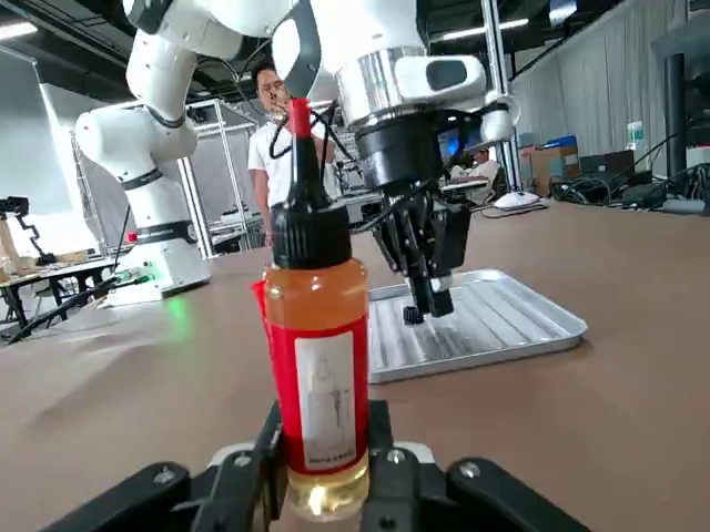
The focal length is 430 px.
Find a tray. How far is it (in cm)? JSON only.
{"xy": [501, 321], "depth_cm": 40.4}
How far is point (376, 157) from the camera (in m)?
0.330
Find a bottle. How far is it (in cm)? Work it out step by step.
Location: (314, 283)
Opposite edges: (264, 310), (366, 309)
Size in pixels = √((366 − 264)² + (310 − 309)²) = 102 px
Real size ≈ 2.8 cm
Distance from the camera = focal length × real size ÷ size in pixels = 430 × 2.8 ÷ 102 = 11.8 cm
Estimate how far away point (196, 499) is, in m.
0.096
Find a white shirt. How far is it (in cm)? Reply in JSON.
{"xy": [277, 169], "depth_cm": 228.0}
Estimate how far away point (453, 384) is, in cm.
31.4
